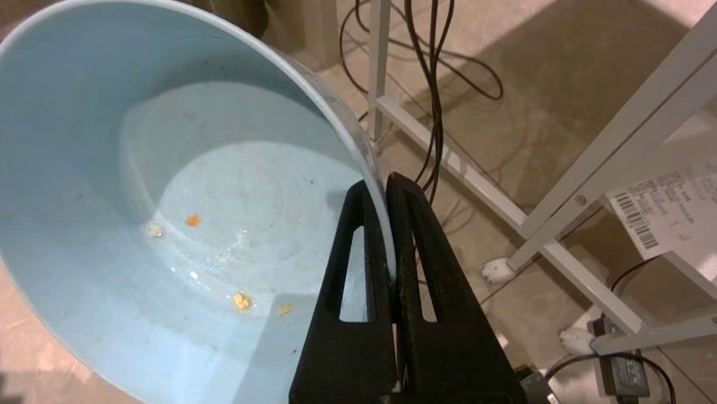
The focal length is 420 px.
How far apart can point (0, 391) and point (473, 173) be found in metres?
0.84

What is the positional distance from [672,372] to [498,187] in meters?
0.41

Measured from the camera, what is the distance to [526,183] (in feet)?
2.69

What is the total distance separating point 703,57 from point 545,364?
521 millimetres

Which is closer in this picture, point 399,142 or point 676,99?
point 676,99

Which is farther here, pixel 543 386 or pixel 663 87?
pixel 543 386

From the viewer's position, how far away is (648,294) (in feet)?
2.44

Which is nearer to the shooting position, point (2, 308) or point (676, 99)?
point (676, 99)

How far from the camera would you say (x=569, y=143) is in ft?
2.83

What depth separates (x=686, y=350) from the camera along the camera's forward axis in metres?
0.71

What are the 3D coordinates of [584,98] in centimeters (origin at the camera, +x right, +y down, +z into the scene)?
(48.6, -22.3, 91.2)

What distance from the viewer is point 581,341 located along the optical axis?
2.159 ft

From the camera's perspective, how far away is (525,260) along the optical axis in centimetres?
64.7

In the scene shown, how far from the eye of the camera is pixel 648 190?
47.8cm

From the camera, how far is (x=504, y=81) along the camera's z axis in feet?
3.07

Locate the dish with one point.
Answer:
(146, 205)

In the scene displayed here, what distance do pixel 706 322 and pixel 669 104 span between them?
256mm

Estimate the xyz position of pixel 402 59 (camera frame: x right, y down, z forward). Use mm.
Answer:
(100, -324, 965)
